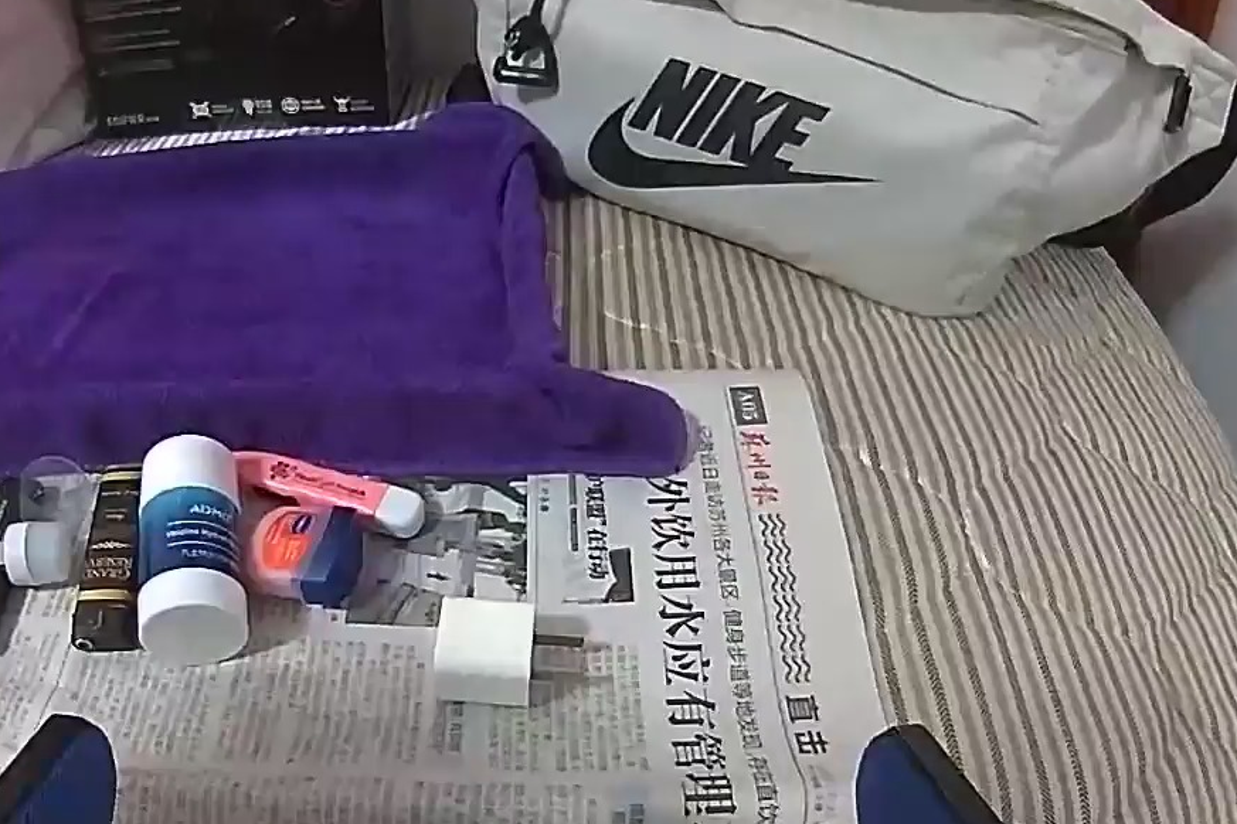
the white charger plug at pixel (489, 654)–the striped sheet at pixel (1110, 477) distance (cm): 29.6
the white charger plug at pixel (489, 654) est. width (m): 0.029
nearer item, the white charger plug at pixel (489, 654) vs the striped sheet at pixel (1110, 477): white charger plug
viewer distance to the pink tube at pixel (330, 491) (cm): 30.9
